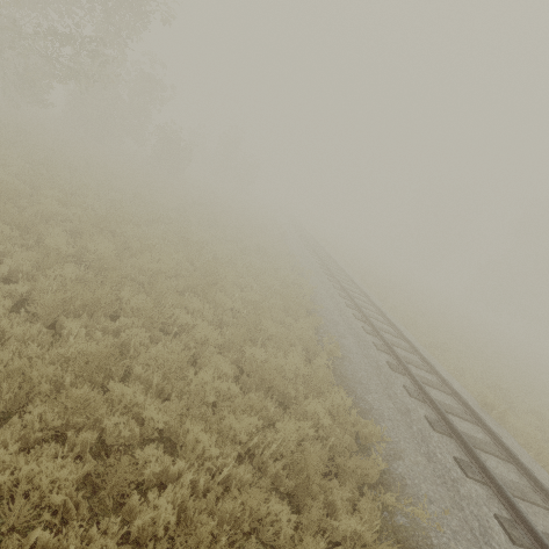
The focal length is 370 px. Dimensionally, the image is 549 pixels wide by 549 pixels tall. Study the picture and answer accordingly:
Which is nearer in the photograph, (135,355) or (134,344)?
(135,355)

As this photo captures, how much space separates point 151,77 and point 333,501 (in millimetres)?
30374

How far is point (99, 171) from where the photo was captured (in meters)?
17.7

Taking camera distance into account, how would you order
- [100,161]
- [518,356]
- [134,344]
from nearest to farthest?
[134,344] → [100,161] → [518,356]

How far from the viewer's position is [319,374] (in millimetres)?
7590

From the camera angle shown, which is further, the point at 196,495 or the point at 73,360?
the point at 73,360

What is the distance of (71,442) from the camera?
4059 millimetres

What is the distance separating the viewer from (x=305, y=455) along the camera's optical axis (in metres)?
5.18

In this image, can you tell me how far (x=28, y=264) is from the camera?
680 cm

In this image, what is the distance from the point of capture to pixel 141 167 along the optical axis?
85.9 feet

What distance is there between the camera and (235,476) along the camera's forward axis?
4.72 m

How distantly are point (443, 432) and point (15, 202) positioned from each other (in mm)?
11691

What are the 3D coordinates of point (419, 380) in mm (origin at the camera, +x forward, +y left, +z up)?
(9593, -3757, -2743)

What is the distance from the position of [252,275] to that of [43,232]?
7004mm

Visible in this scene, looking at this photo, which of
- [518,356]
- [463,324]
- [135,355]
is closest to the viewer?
[135,355]

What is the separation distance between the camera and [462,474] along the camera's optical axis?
6549 millimetres

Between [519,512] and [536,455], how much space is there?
4.77 m

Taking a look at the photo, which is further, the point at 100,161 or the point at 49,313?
the point at 100,161

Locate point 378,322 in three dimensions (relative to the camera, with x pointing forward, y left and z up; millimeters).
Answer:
(14942, -4203, -1926)

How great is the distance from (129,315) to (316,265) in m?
15.0
